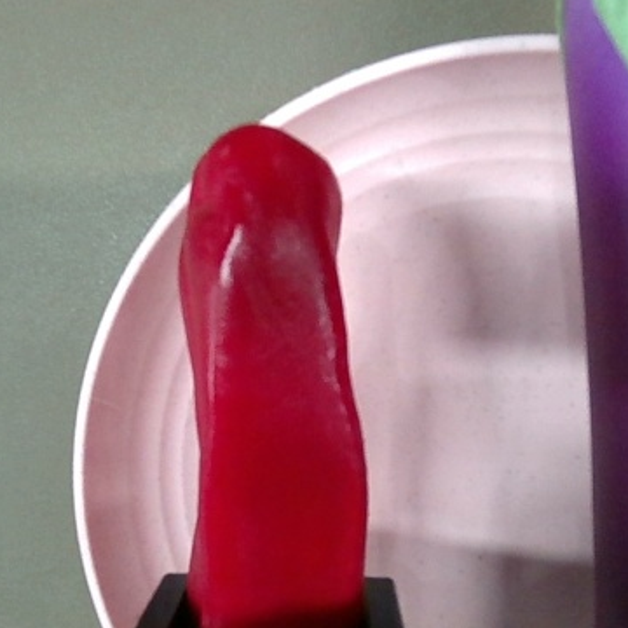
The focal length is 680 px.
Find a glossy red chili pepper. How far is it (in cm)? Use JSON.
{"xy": [276, 564], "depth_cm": 12.5}
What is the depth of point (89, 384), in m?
0.161
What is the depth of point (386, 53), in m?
0.159
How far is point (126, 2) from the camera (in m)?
0.172
